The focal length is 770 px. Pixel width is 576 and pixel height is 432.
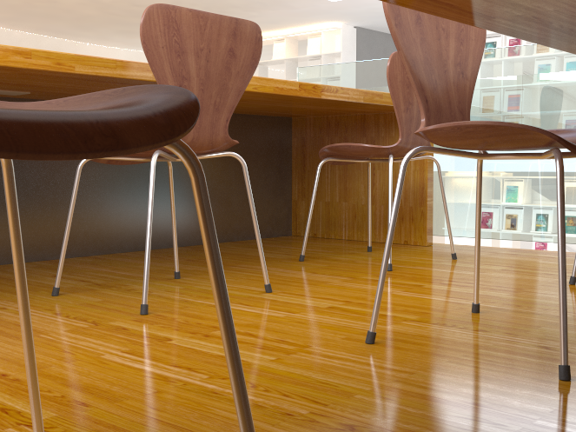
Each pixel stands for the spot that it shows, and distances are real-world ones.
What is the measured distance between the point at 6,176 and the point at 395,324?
1005 millimetres

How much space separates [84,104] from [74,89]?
161cm

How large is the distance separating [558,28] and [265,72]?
11020 mm

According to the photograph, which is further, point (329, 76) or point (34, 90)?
point (329, 76)

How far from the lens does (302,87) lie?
254 cm

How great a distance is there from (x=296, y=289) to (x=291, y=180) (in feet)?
5.30

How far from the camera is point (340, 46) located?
1121 cm

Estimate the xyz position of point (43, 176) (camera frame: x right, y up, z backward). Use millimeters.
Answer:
(-845, 138, -2635)

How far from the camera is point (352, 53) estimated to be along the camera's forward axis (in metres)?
11.0

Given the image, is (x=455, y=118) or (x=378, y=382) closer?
(x=378, y=382)

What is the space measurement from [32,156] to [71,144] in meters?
0.03

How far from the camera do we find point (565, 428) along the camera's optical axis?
983 mm

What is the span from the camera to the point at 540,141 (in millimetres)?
1293

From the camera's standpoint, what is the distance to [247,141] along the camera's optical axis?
3.39 meters

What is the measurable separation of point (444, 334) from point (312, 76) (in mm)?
2286

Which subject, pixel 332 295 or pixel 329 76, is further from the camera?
pixel 329 76

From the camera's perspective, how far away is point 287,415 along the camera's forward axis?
102cm

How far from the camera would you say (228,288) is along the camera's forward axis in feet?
6.81

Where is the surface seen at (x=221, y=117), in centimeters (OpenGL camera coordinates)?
(-16, 24, -190)

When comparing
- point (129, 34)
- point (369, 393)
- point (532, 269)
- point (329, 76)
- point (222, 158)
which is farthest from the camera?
point (129, 34)

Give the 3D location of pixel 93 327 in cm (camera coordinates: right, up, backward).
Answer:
(-40, -23, -157)

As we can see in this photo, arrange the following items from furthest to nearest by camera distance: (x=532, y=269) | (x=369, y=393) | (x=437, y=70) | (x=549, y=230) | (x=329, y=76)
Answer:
(x=329, y=76)
(x=549, y=230)
(x=532, y=269)
(x=437, y=70)
(x=369, y=393)

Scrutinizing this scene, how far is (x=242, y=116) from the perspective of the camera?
336 cm
